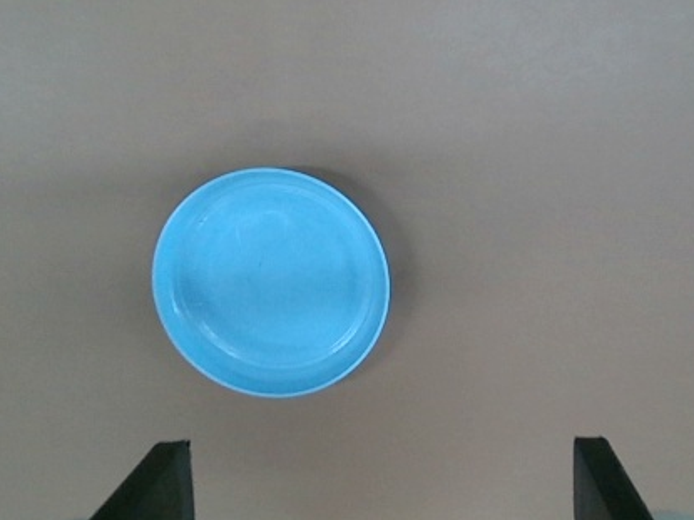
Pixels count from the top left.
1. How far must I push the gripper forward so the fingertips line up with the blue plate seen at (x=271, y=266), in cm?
39.0 centimetres.
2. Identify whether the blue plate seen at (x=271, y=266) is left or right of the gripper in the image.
Left.
